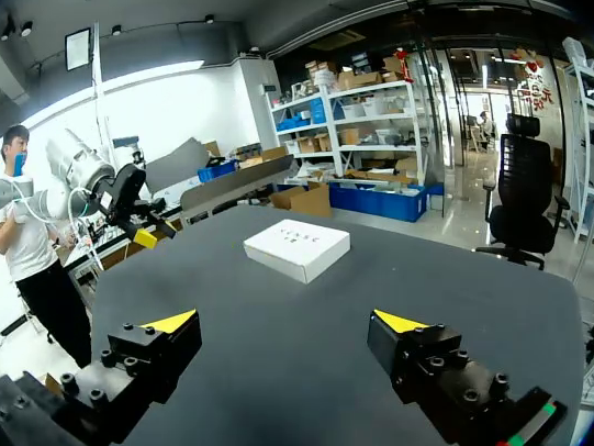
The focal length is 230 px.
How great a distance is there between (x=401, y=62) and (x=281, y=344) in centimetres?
255.5

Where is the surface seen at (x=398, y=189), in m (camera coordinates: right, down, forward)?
(1.064, -0.361, 2.263)

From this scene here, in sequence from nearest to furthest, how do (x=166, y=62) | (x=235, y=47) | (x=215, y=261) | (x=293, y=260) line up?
(x=293, y=260), (x=215, y=261), (x=166, y=62), (x=235, y=47)

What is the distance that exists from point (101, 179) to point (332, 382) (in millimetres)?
519

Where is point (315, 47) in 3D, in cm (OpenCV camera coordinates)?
(37.1, -315.3, 327.7)

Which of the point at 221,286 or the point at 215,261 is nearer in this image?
the point at 221,286

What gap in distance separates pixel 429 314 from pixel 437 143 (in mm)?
2317

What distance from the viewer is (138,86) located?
238.4 cm

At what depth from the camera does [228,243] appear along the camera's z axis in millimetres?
645

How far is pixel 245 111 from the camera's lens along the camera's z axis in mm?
3539

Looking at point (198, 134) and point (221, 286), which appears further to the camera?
point (198, 134)

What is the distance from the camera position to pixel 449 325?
0.792ft

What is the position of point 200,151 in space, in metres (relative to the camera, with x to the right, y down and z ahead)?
(-1.381, -1.056, 3.030)

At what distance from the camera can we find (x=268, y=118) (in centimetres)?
368.0

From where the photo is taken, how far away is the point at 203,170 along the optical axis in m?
2.327

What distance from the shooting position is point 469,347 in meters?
0.198

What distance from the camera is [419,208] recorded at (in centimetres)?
212.1

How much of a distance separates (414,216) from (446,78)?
3.366 m

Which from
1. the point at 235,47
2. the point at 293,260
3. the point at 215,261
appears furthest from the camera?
the point at 235,47

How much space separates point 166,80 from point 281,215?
11.426 feet

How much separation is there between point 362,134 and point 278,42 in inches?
89.42

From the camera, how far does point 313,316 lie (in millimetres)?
326

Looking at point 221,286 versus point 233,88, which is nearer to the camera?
point 221,286
